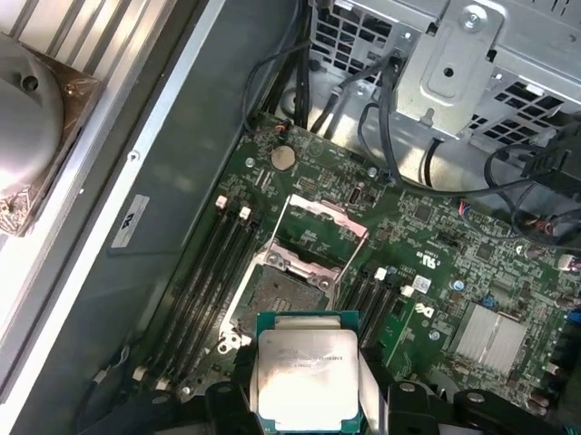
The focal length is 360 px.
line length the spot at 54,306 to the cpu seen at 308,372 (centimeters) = 10.8
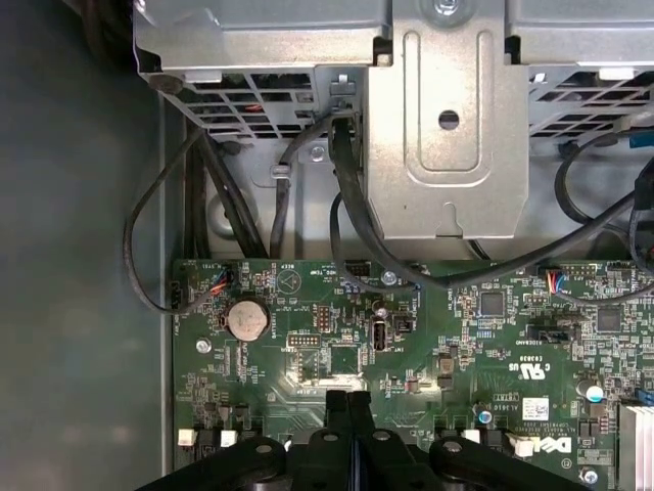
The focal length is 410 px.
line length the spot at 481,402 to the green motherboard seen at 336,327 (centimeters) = 8.2
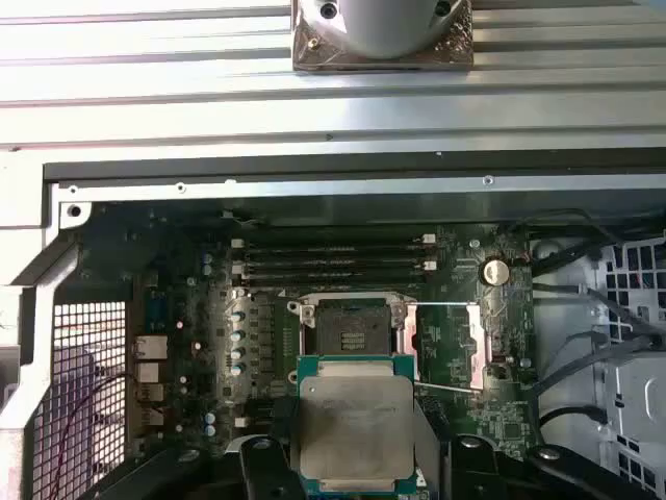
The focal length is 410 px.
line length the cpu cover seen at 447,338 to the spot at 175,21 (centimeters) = 36.8
